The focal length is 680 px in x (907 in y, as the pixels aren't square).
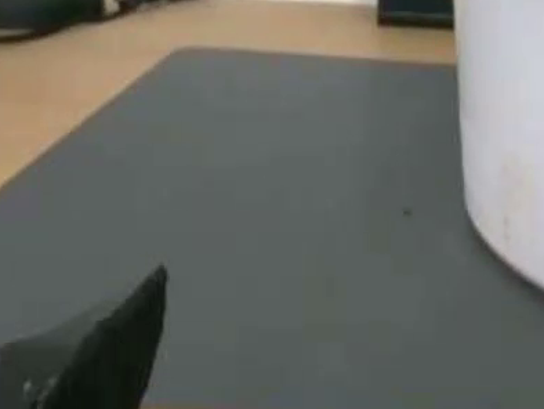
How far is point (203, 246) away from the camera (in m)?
0.274

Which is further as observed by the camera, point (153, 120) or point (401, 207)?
point (153, 120)

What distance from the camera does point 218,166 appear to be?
347 mm

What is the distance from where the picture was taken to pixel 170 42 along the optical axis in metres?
0.610

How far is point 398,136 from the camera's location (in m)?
0.384

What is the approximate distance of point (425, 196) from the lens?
0.311 m

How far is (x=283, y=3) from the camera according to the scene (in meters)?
0.788

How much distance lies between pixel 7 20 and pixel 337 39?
0.288 metres

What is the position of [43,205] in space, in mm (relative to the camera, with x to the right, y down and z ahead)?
(-98, 1, 312)

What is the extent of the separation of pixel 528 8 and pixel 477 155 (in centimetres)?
6.1

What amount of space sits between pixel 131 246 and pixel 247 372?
0.090 meters

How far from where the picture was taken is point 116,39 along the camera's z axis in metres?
0.618

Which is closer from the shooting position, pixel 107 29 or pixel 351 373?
pixel 351 373

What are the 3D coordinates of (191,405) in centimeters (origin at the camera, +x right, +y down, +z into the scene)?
(-2.3, 4.3, 19.3)

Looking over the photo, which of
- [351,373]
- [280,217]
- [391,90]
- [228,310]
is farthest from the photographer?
[391,90]

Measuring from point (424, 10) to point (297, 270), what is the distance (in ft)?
1.512

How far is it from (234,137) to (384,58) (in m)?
0.213

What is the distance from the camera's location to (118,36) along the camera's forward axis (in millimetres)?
619

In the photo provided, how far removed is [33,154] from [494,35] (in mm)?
250

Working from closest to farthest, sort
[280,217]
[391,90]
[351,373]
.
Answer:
[351,373], [280,217], [391,90]

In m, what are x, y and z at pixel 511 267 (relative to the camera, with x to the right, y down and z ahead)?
(0.090, 0.017, 0.241)

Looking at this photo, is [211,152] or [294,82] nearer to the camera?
[211,152]

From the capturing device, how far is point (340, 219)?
29.4 cm
